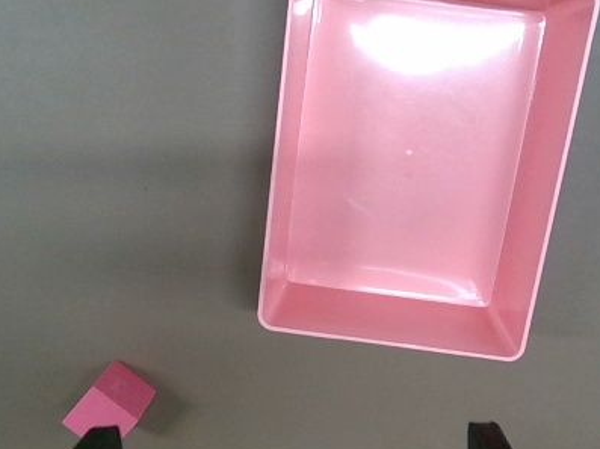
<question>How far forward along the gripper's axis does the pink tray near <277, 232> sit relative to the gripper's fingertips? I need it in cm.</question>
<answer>Approximately 38.1 cm.</answer>
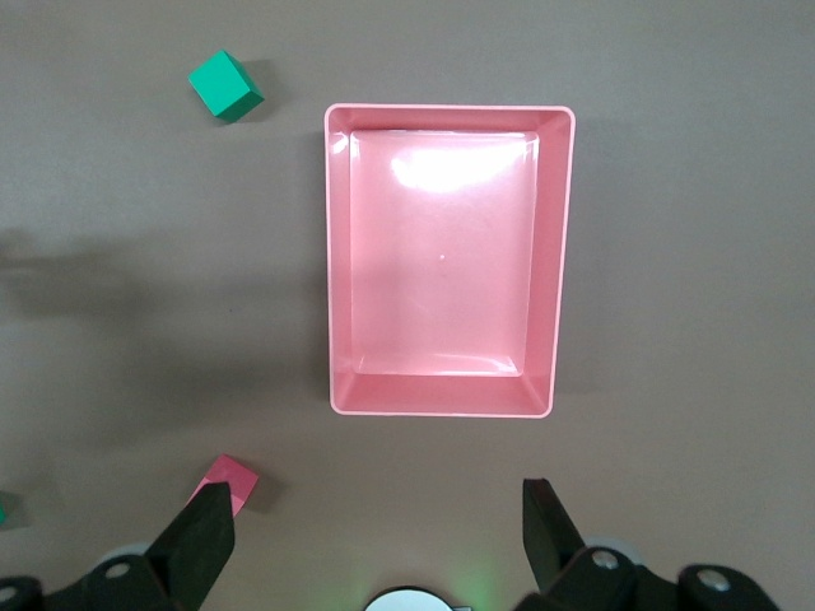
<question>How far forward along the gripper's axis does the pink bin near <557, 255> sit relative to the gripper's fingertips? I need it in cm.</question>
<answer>Approximately 34.7 cm.</answer>
